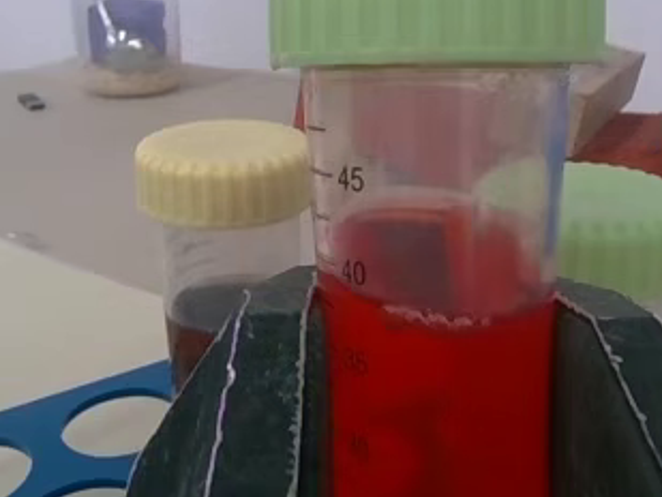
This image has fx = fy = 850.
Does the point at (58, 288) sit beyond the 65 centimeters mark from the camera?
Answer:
No
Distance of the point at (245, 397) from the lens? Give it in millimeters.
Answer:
Roughly 68 millimeters.
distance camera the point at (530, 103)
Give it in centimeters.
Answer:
Maybe 7.6 centimeters.
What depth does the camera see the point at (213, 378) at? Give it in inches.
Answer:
It's about 2.8 inches away.
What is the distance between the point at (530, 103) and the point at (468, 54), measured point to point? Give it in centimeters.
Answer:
Estimated: 0.9 centimeters.
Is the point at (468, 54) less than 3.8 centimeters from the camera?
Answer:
No
